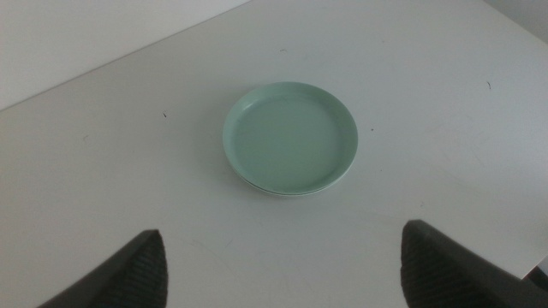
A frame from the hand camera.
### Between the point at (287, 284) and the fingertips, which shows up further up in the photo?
the fingertips

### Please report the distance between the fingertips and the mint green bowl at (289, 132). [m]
0.446 m

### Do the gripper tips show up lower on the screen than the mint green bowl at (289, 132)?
yes

